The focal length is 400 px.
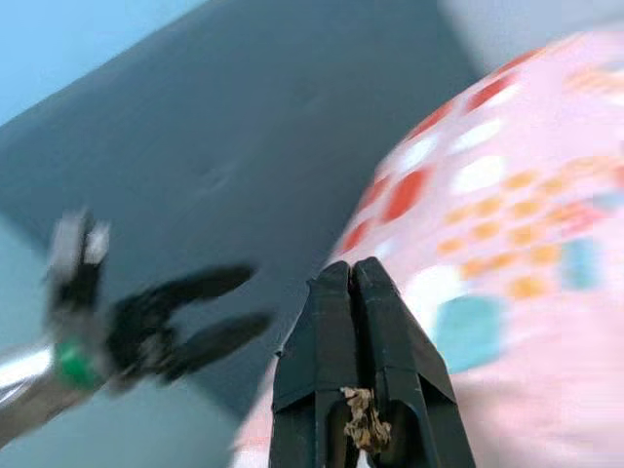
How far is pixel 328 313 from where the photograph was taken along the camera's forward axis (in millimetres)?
76

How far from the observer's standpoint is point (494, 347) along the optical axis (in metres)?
0.187

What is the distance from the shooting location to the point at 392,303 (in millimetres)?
79

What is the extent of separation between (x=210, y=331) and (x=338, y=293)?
0.259 metres

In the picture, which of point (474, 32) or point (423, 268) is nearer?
point (423, 268)

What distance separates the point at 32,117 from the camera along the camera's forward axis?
491 mm

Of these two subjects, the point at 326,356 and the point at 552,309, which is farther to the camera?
the point at 552,309

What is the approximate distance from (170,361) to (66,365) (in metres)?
0.067

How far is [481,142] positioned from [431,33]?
0.630 metres

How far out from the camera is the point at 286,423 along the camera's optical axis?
0.207 ft

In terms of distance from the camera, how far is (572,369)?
0.502 feet

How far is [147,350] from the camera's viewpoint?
28.5cm

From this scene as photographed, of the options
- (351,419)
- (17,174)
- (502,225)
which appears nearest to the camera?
(351,419)

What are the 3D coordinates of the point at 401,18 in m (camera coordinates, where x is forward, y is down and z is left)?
(0.846, -0.455, -0.189)

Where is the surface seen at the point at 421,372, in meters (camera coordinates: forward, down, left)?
(0.066, 0.024, -0.018)

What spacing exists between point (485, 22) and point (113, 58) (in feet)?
2.306

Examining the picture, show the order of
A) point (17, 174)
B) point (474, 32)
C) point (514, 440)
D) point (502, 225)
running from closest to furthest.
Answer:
point (514, 440) < point (502, 225) < point (17, 174) < point (474, 32)

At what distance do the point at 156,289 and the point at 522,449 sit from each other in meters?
0.252

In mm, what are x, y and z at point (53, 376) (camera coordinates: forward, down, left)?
(265, 99, 175)

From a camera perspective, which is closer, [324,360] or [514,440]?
[324,360]

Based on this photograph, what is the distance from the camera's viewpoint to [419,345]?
0.072 m

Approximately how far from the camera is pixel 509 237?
0.234 m

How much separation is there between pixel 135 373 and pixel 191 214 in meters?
0.315
